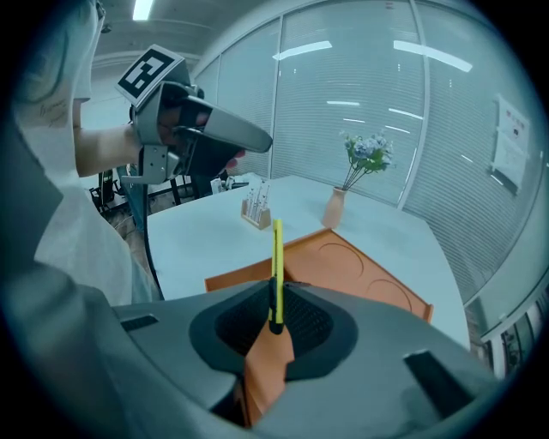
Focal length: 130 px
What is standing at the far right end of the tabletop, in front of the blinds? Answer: A vase of flowers
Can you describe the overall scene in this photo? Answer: A wide-angle view shows a white table in an office-like room with glass partitions and blinds behind it. An orange tray, a small rack and some flowers are on the table. A person on the left holds a gripper device, and another gripper fills the foreground.
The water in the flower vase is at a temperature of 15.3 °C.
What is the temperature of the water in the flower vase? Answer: 15.3 °C
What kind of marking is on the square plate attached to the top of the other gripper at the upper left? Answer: It has a black-and-white blocky square marker pattern.
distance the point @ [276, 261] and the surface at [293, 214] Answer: ~37.9 cm.
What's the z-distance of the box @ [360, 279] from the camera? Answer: ~16.7 cm.
